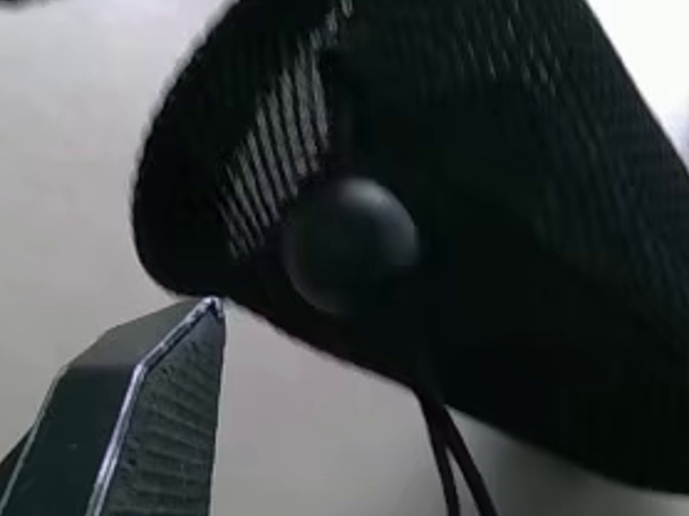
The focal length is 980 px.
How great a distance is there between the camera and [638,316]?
5.85 inches

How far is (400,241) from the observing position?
14.6cm

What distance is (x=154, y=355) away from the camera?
8.1cm

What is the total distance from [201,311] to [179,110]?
2.44 inches

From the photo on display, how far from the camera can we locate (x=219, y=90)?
14.9cm

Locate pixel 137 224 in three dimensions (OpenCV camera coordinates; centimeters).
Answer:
(-3.3, -0.5, 15.8)

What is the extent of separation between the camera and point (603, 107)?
148mm

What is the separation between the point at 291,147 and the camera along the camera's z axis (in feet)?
0.482

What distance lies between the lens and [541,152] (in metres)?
0.145

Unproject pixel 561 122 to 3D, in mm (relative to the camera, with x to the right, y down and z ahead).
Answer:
(33, -20, 146)

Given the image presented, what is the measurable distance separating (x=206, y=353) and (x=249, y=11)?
7.0 centimetres

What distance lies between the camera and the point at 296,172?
148mm

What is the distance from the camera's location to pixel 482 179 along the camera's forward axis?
144 millimetres

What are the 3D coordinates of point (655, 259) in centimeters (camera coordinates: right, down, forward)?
(4.8, 0.0, 14.9)

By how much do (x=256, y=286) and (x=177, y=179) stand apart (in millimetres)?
21
